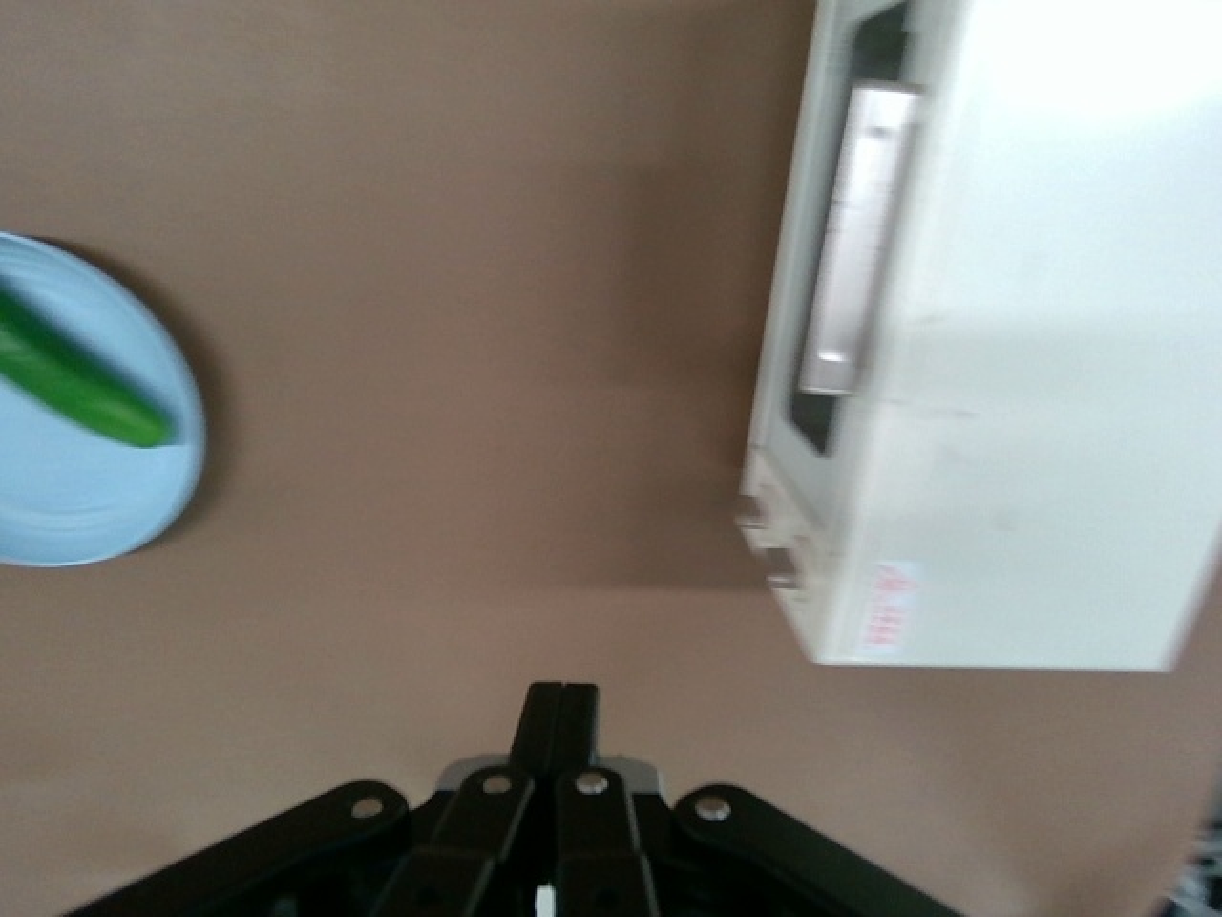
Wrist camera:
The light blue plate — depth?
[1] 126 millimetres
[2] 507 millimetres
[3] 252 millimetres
[2]
